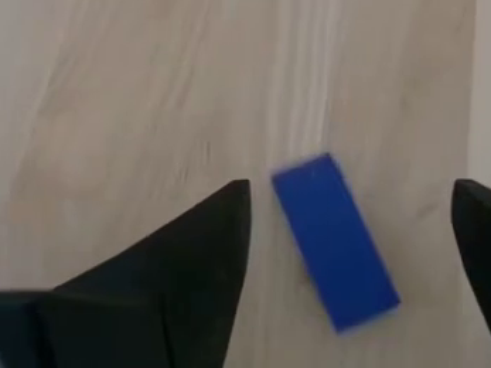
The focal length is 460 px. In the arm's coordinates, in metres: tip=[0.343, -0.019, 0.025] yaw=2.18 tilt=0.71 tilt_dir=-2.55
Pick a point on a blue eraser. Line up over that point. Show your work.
Blue eraser: at (343, 262)
Spot straight below the gripper: (339, 214)
Gap right in the image ≈ 0.000 m
Gap up in the image ≈ -0.014 m
Image right, in the arm's axes = (cos(yaw), sin(yaw)) = (cos(2.18), sin(2.18)) = (-0.572, 0.820)
Image up, in the arm's axes = (-sin(yaw), cos(yaw)) = (-0.820, -0.572)
Move = gap right × image right + gap up × image up = 0.000 × (-0.572, 0.820) + (-0.014) × (-0.820, -0.572) = (0.011, 0.008) m
Target = tip + move = (0.343, -0.019) + (0.011, 0.008) = (0.354, -0.011) m
Length of the move = √(0.011² + 0.008²) = 0.014 m
Already lined up (within 0.02 m)? 0.014 < 0.02, so yes
